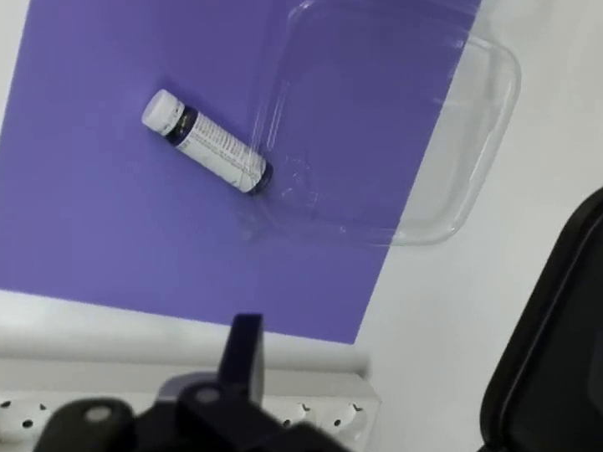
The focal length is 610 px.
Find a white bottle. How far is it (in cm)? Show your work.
Position in the image: (173, 119)
Edges: (149, 103), (267, 184)
Size in the image = √((267 − 149)² + (184 − 103)²) = 143 px
Actual size ≈ 8.0 cm
Distance from the camera = focal length × actual size ÷ size in the image = 610 × 8.0 ÷ 143 = 34.1 cm
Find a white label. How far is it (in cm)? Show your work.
Position in the image: (210, 144)
Edges: (190, 131), (260, 178)
Size in the image = √((260 − 190)² + (178 − 131)²) = 84 px
Actual size ≈ 4.8 cm
Distance from the camera = focal length × actual size ÷ size in the image = 610 × 4.8 ÷ 84 = 34.9 cm
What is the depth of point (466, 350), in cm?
51.9
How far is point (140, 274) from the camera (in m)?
0.375
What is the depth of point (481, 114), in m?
0.447
